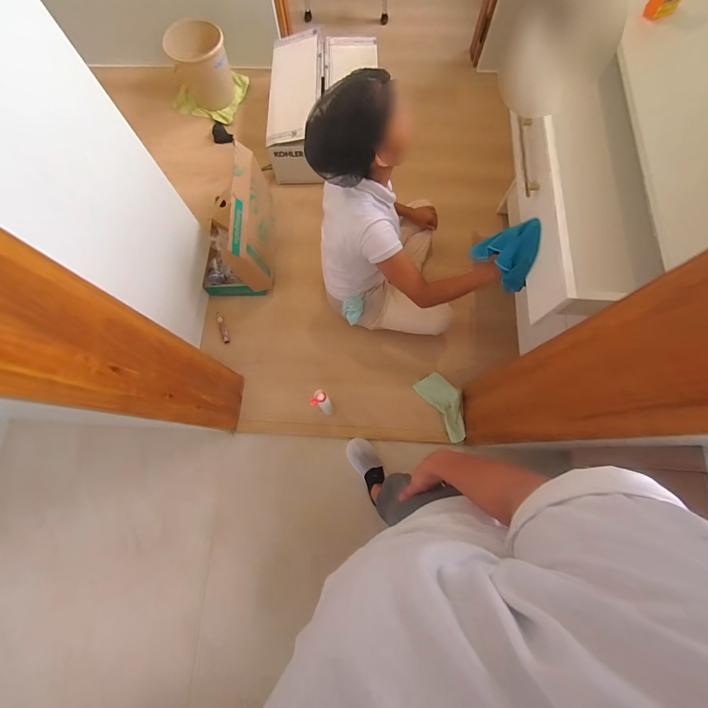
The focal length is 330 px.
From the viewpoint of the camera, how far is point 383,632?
20.1 centimetres

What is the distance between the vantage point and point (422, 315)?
4.055 feet

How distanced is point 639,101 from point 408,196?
96.1 cm

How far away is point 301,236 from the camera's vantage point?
1.44 metres

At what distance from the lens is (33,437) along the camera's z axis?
1.38 meters

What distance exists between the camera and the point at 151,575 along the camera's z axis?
1.29 meters

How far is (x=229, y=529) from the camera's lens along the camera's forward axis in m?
1.28

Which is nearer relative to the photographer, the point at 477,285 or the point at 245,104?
the point at 477,285

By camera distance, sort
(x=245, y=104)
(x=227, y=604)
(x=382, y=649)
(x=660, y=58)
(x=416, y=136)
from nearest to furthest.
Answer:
(x=382, y=649) < (x=660, y=58) < (x=227, y=604) < (x=416, y=136) < (x=245, y=104)

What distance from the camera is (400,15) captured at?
206.9cm

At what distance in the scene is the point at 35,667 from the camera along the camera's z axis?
3.966ft

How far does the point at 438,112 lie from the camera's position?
5.205ft

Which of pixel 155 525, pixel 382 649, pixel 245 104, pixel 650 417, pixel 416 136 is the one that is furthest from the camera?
pixel 245 104

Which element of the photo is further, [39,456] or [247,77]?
[247,77]

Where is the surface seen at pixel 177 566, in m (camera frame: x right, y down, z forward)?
(-0.676, 0.816, 1.282)

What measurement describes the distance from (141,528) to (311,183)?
166.9 cm

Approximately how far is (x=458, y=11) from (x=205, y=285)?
225.5 centimetres

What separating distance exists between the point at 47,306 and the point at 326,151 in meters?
0.64

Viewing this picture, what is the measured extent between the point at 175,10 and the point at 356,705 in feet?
7.38

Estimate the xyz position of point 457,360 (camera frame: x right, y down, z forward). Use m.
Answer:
(0.409, 0.024, 1.310)

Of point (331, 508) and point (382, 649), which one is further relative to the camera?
point (331, 508)

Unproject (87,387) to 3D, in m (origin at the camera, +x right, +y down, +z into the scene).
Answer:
(-0.470, 0.058, 0.588)

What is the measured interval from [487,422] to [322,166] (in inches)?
34.50
